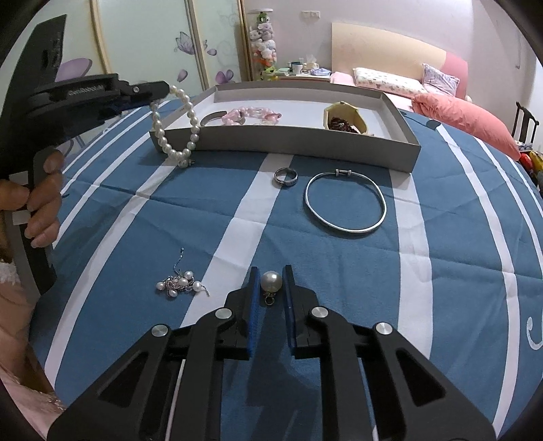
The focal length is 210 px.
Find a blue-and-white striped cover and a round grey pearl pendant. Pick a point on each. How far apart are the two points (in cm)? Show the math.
Blue-and-white striped cover: at (434, 277), depth ≈ 11.2 cm
Round grey pearl pendant: at (270, 281), depth ≈ 11.8 cm
Difference across the image ≈ 11.7 cm
Depth difference = 11.8 − 11.2 = 0.6 cm
Distance = √(difference across the image² + depth difference²) = √(11.7² + 0.6²) = 11.7 cm
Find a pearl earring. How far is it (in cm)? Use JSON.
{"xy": [176, 284], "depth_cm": 12.7}
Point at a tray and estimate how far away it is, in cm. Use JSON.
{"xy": [298, 133], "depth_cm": 18.8}
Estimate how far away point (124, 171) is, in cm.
23.7
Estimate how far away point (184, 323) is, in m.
0.112
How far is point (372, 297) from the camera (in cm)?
11.3
